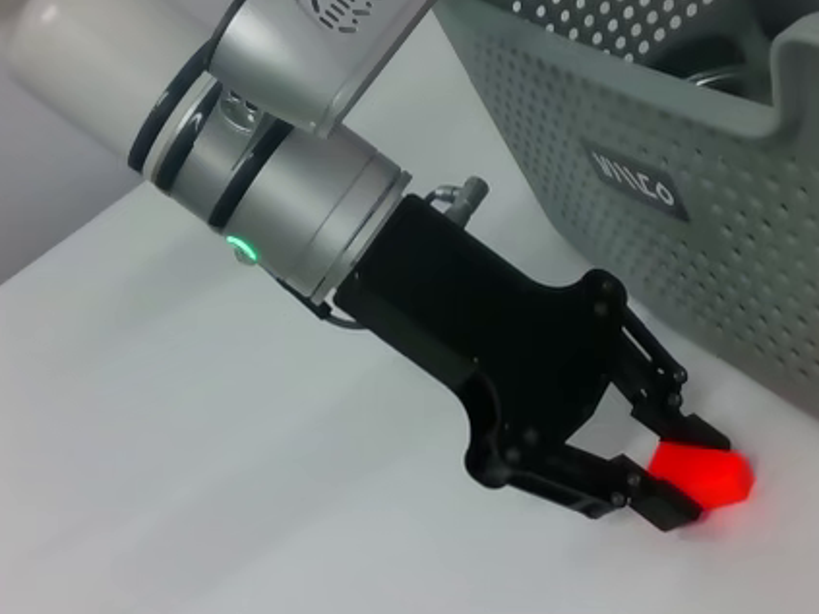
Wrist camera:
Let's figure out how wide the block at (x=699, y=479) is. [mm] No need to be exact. 20
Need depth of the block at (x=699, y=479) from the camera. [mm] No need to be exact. 411
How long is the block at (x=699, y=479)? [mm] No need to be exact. 35
